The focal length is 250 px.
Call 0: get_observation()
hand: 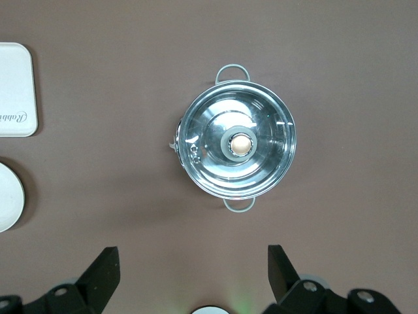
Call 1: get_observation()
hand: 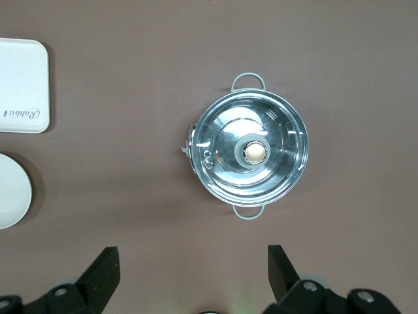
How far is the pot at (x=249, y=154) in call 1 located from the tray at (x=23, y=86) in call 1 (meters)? 0.57
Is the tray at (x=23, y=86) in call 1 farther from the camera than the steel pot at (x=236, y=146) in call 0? yes
